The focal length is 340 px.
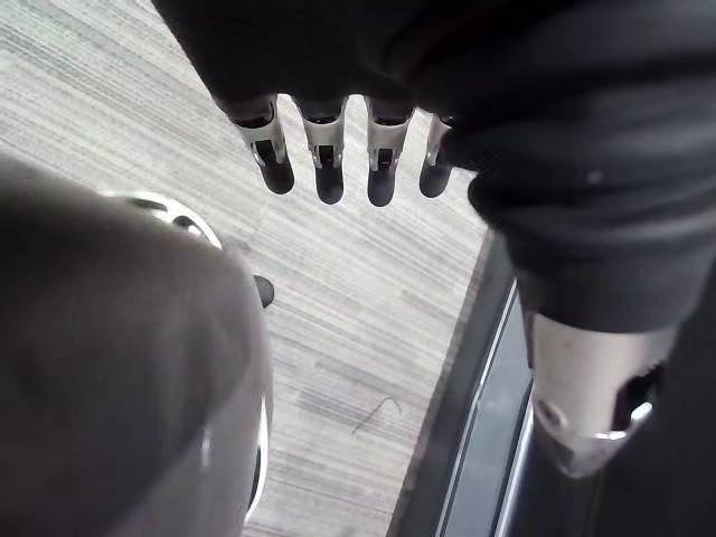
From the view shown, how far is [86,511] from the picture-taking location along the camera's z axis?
10.3 centimetres

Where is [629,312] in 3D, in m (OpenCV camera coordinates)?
(0.048, 0.006, 0.062)

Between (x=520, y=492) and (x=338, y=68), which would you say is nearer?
(x=338, y=68)

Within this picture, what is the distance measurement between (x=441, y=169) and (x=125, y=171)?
50.5cm

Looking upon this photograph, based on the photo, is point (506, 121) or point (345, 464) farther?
point (345, 464)

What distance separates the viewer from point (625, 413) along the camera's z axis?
7.3 cm

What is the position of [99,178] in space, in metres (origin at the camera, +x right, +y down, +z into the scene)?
(-0.371, -0.137, 0.465)

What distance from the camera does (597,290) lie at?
62 mm

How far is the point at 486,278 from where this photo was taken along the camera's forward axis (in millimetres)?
681

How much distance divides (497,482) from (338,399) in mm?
274

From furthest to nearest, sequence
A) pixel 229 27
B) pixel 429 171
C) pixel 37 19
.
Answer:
1. pixel 37 19
2. pixel 429 171
3. pixel 229 27

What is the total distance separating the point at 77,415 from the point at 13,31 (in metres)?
0.615

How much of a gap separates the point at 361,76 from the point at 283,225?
1.609ft

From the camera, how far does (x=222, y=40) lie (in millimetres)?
74

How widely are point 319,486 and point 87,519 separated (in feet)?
1.675

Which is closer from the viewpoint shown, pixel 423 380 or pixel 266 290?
pixel 266 290

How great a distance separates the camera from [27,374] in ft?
0.335

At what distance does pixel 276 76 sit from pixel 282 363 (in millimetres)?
498

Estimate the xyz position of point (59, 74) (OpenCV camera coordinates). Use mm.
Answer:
(-414, -274, 447)

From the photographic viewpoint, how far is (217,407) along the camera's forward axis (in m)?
0.173

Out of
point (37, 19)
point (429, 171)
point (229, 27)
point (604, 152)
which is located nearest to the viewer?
point (604, 152)

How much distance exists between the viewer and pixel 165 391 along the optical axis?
0.142m

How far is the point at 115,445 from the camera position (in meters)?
0.116
